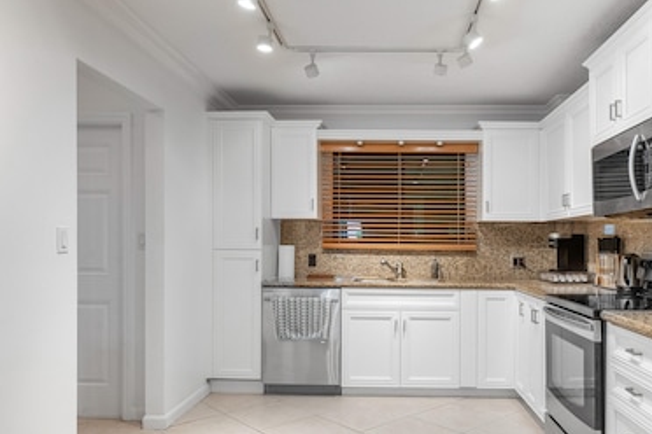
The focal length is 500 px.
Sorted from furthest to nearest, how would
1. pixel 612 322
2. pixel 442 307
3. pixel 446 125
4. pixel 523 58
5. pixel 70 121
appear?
pixel 446 125 > pixel 442 307 > pixel 523 58 > pixel 70 121 > pixel 612 322

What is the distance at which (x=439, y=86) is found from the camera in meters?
3.97

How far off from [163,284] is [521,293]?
2.53 metres

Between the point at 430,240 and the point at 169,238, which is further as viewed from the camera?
the point at 430,240

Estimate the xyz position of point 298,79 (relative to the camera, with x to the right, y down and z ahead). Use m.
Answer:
(-0.18, -1.06, 4.04)

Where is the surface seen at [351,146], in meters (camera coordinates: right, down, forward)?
(0.25, -0.62, 4.50)

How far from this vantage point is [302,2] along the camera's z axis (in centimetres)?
275

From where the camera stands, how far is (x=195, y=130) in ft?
13.5

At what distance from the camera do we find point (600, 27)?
9.04 feet

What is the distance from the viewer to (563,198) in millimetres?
3479

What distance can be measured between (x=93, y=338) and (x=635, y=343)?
3.59m

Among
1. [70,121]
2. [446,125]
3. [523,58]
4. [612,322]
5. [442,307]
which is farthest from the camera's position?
[446,125]

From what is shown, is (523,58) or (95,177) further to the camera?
(95,177)

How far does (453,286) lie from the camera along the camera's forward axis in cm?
389

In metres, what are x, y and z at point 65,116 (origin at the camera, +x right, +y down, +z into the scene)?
(-1.17, -0.46, 2.58)

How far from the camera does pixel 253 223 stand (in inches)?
166

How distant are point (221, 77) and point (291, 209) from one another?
1.16m

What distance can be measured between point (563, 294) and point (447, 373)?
1.37 m

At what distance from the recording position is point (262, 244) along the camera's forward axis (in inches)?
166

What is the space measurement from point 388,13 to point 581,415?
7.64 ft

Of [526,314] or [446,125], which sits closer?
[526,314]

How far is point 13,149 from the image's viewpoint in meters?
2.25

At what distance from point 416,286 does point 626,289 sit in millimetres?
1570
